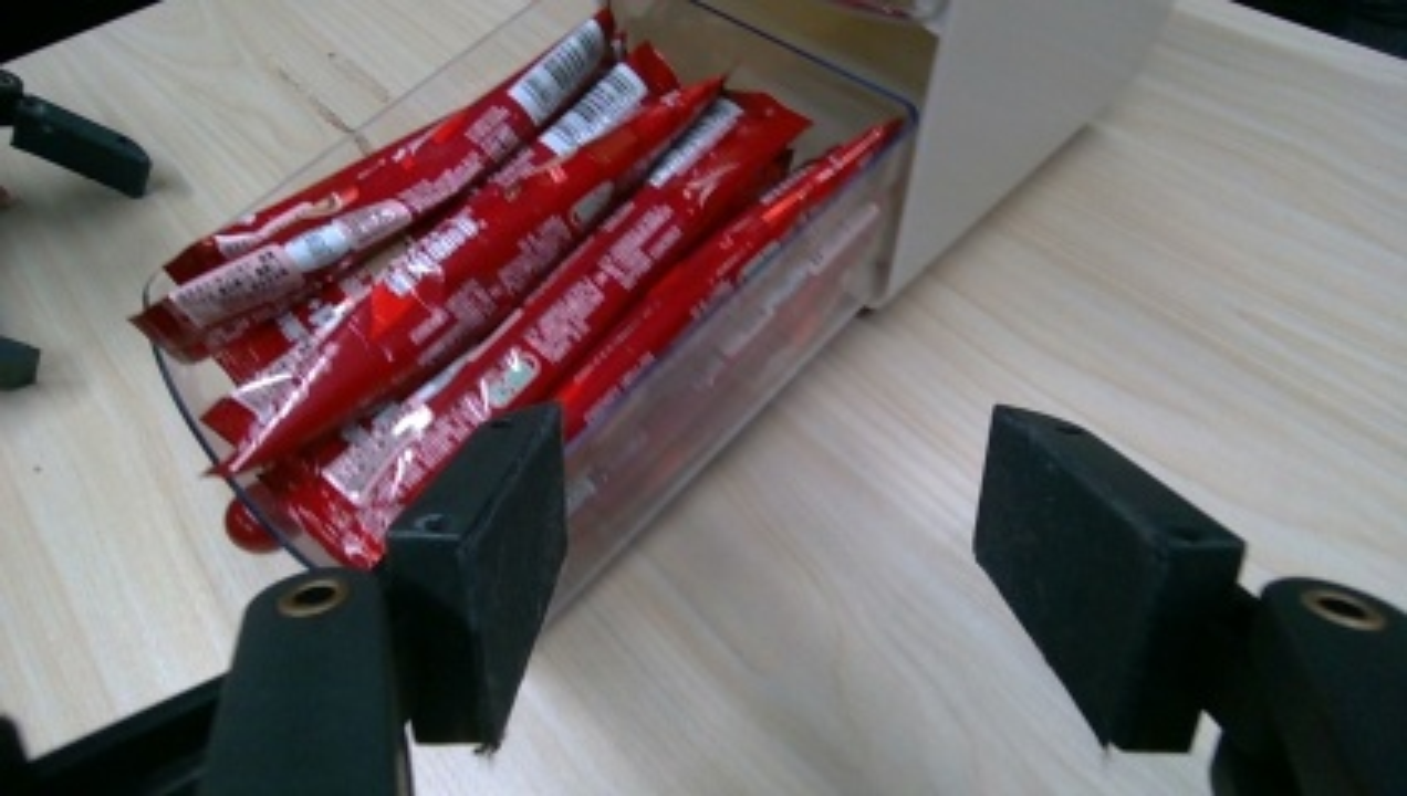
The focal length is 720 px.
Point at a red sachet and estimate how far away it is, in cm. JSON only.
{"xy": [462, 276], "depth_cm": 15.9}
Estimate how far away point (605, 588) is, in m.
0.19
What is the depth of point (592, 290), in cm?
16.4
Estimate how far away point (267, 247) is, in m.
0.17
